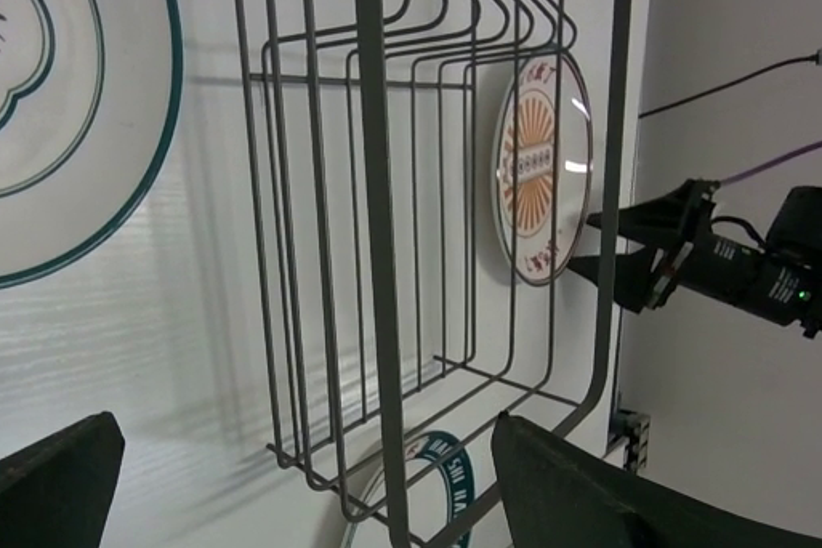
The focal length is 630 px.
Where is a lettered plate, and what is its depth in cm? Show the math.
Pixel: (555, 165)
Edge pixels: (534, 284), (549, 57)
Span in the image = √((549 - 534)² + (284 - 57)²) = 227 px
Real span ≈ 19.2 cm
Depth = focal length × real span / span in the image = 630 × 19.2 / 227 = 53.3 cm
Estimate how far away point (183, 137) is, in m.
0.276
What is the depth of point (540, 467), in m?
0.115
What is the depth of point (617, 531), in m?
0.085
